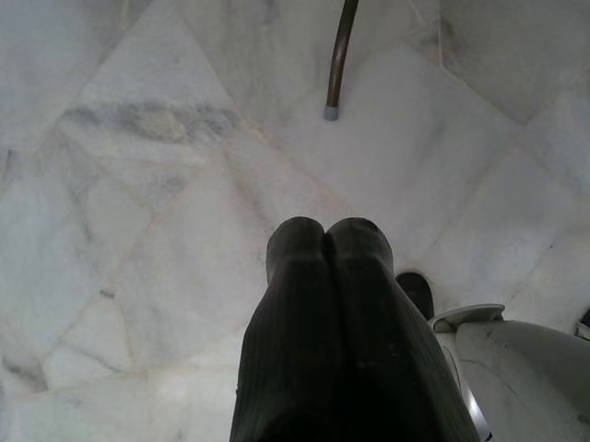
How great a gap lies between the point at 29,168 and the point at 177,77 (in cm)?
35.9

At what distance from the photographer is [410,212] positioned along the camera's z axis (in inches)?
24.41

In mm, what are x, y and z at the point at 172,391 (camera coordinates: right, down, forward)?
(-222, 308, 677)

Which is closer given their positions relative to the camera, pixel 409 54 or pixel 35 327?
pixel 409 54

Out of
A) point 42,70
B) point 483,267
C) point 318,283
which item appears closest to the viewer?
point 318,283

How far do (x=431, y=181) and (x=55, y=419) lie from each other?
0.808 m

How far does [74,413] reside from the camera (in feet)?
2.321

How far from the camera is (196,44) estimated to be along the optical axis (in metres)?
0.703

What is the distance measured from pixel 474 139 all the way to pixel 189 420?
682 mm

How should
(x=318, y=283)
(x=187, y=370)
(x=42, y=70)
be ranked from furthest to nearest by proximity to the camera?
(x=42, y=70) → (x=187, y=370) → (x=318, y=283)

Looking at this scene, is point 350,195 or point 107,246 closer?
point 350,195

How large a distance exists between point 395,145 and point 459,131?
10.5cm

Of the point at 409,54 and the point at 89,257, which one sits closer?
the point at 409,54

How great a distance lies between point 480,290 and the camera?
59.8 cm

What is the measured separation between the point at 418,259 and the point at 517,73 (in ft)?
1.118

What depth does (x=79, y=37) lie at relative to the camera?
76.2 cm

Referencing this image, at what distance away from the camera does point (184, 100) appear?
700 mm

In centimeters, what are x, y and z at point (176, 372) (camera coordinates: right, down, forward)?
(-21.5, 27.3, 67.7)

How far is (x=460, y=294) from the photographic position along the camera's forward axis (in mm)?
602

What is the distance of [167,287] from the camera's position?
68.8cm

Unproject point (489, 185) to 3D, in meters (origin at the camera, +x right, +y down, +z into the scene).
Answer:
(0.307, -0.055, 0.605)

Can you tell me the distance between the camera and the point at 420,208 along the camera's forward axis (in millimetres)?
618

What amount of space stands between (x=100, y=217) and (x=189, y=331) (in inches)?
10.88
